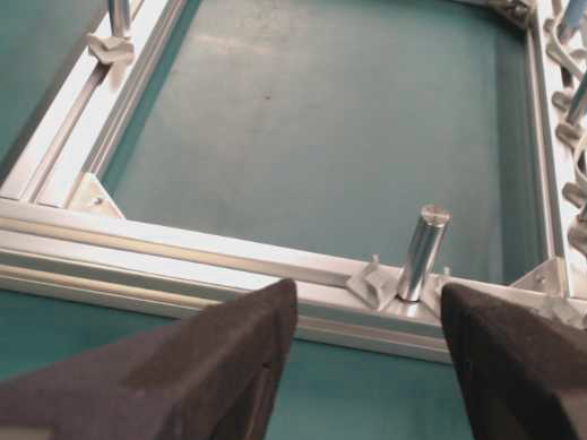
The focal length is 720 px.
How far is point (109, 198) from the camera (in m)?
0.351
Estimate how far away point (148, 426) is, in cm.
7.0
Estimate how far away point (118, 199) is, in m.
0.378
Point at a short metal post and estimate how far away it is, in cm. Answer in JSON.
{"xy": [433, 221], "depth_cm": 29.2}
